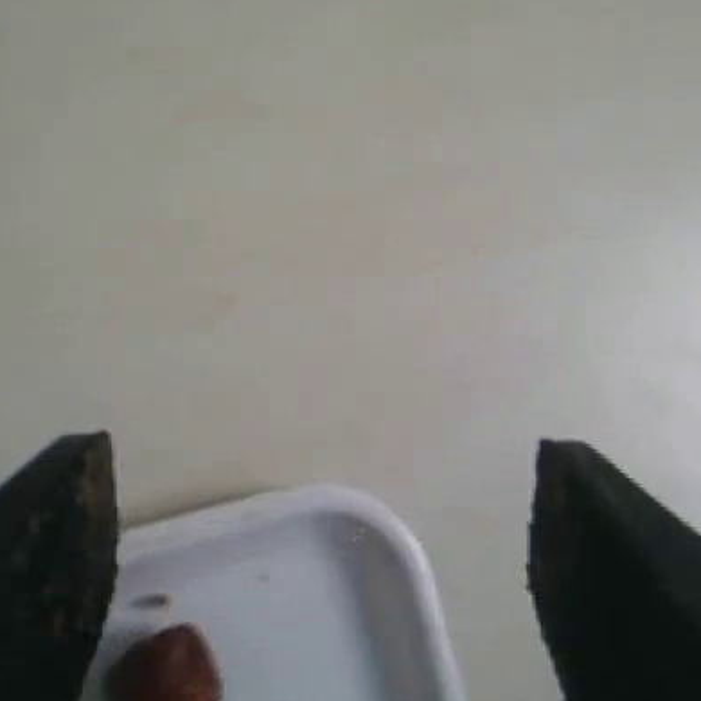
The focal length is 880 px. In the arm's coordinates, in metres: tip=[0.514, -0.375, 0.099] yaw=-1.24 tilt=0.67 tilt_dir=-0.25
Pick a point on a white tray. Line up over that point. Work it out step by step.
White tray: pixel (304, 585)
Where the gripper would land: (150, 471)
Offset right in the picture ≈ 0.041 m
Offset up in the picture ≈ -0.029 m
Picture right, in the arm's axes = (cos(yaw), sin(yaw)) = (cos(-1.24), sin(-1.24)) = (0.325, -0.946)
Picture up, in the arm's axes = (-sin(yaw), cos(yaw)) = (0.946, 0.325)
Move = offset right · picture right + offset up · picture up = 0.041 · (0.325, -0.946) + (-0.029) · (0.946, 0.325) = (-0.014, -0.048) m
New position = tip + move = (0.514, -0.375) + (-0.014, -0.048) = (0.500, -0.423) m
Length of the move = √((-0.014)² + (-0.048)²) = 0.050 m
Lined up before the move (within 0.02 m)? 0.050 ≥ 0.02, so no
